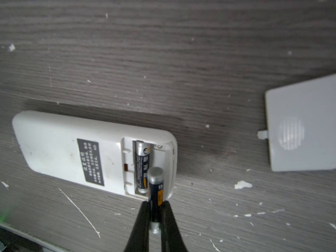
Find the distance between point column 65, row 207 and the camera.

15.9 cm

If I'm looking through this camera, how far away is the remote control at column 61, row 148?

9.8 cm

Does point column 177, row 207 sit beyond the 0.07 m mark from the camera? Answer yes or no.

yes

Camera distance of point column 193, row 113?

9.2 cm

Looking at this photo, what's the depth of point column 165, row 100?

9.1 cm

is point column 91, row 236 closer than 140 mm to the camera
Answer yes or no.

no

